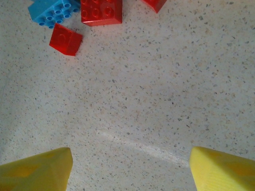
Depth to the blue lego at pixel (52,12), please. Roughly is fine. 0.20 metres.
what is distance of the big red lego at pixel (101,10) to the camera
Roughly is fine. 0.18 metres.
Is the surface at (231,131) nearer to the point the photo was taken from than the surface at (48,23)? True or false? True.
Work out whether the surface at (26,95) or the surface at (98,123) is the more distant one. The surface at (26,95).
Of the surface at (138,97) and the surface at (64,103), which has the smaller depth? The surface at (138,97).
Say the depth of the surface at (97,87). Roughly is fine. 0.22 metres.
Give an estimate of the distance between the blue lego at pixel (52,12) and the big red lego at pixel (101,10). Roughly is fine. 0.07 metres.
